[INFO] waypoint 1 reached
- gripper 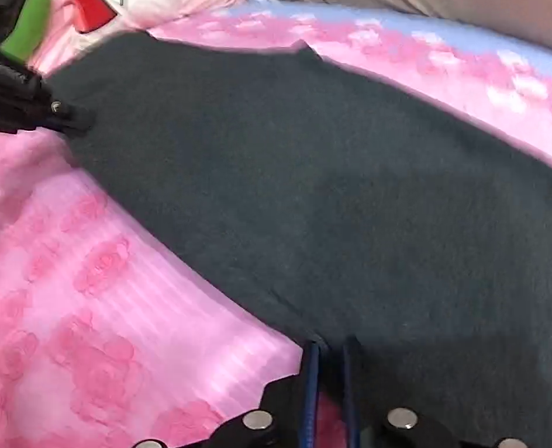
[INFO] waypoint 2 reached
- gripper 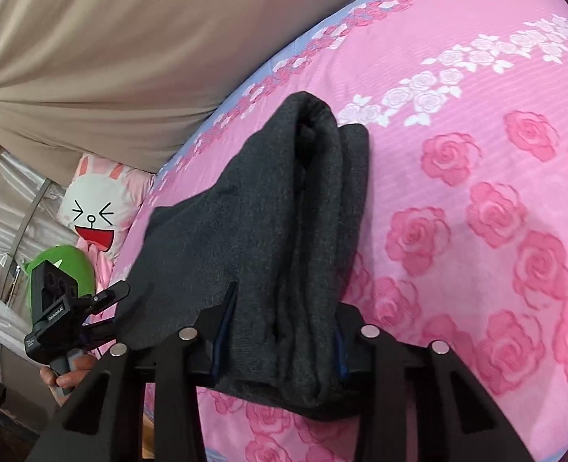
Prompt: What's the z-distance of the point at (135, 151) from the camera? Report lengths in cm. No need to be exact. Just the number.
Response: 70

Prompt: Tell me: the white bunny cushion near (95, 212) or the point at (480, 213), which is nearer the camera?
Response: point at (480, 213)

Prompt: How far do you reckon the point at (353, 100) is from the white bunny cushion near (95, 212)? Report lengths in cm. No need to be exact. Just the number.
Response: 90

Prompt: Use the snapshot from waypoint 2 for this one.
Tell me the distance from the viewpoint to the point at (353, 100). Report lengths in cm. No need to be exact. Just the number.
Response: 19

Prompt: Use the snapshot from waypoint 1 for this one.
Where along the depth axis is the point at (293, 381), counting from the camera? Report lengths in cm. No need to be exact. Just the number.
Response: 9

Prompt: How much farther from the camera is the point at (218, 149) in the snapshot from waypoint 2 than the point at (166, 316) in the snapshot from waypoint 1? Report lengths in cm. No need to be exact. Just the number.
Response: 24

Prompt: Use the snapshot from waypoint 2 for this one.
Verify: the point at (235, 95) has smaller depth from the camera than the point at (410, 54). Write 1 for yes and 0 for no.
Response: 0

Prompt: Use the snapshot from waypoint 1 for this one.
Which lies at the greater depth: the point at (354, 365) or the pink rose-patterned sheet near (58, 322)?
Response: pink rose-patterned sheet near (58, 322)

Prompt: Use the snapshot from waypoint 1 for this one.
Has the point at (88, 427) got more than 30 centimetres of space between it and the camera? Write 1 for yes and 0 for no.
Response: 0

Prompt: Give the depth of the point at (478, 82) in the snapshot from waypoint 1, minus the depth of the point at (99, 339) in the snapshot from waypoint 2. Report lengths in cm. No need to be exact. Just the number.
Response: 7

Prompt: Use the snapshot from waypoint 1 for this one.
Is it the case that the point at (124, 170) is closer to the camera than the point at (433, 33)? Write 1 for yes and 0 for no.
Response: 1

